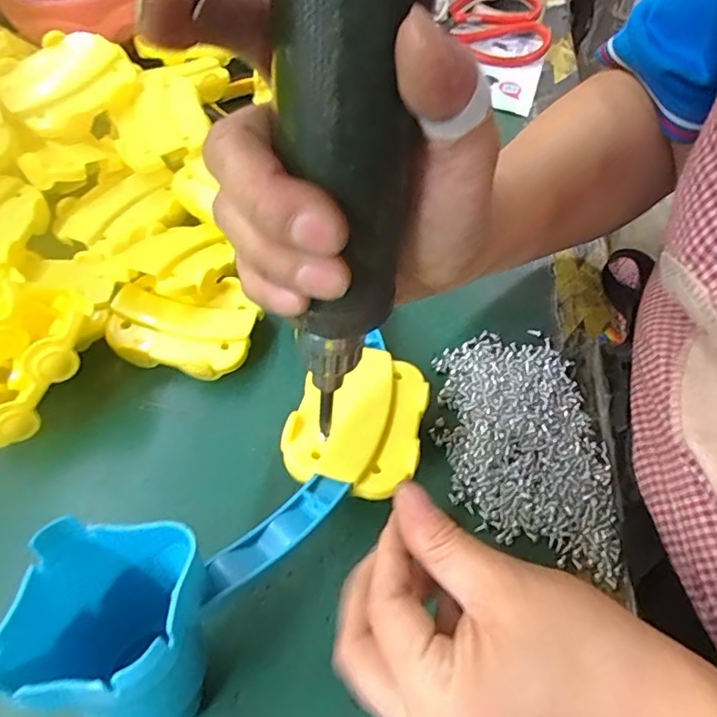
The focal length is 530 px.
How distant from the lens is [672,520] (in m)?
0.24

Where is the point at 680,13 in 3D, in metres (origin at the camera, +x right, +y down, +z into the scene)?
(0.154, -0.165, 0.231)

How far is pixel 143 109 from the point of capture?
38.5 centimetres

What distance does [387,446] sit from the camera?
0.26 meters

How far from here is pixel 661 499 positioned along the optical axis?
24.4 cm

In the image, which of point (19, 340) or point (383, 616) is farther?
point (19, 340)

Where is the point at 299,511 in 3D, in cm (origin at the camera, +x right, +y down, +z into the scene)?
(-2.3, 6.4, 23.1)

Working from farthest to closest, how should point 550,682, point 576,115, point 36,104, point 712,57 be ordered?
point 36,104
point 576,115
point 712,57
point 550,682

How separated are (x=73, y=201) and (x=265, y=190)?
0.29m

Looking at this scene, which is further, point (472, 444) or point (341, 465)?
point (472, 444)

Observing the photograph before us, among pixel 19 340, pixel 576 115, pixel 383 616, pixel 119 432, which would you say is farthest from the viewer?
pixel 119 432

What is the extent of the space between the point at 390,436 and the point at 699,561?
0.482 feet

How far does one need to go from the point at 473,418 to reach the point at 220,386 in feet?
0.50

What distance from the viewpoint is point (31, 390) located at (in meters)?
0.28

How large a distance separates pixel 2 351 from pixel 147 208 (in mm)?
140

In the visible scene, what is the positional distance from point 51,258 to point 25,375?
109 millimetres

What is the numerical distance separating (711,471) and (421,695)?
141 mm

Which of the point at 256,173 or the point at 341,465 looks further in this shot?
the point at 341,465

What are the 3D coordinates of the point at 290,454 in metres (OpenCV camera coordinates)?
(-0.030, 0.044, 0.253)

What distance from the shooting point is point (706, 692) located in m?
0.16

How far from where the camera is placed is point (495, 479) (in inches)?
11.54

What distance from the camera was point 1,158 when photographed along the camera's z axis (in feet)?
1.13

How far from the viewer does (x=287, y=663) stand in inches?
10.22
